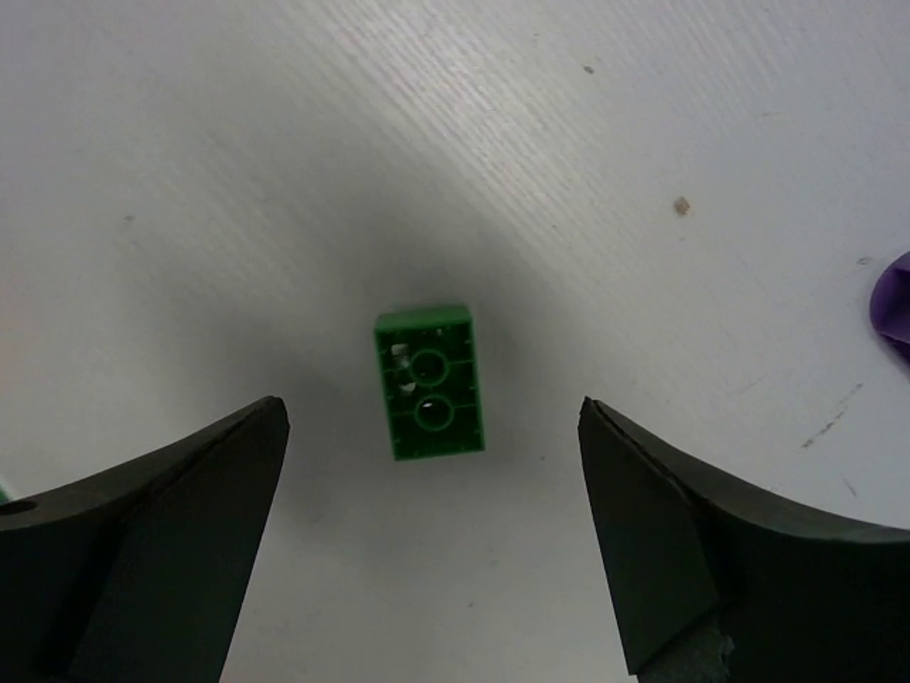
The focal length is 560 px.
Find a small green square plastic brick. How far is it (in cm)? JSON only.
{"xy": [424, 345], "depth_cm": 18.1}
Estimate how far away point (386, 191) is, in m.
0.19
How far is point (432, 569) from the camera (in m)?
0.23
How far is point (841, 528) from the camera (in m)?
0.07
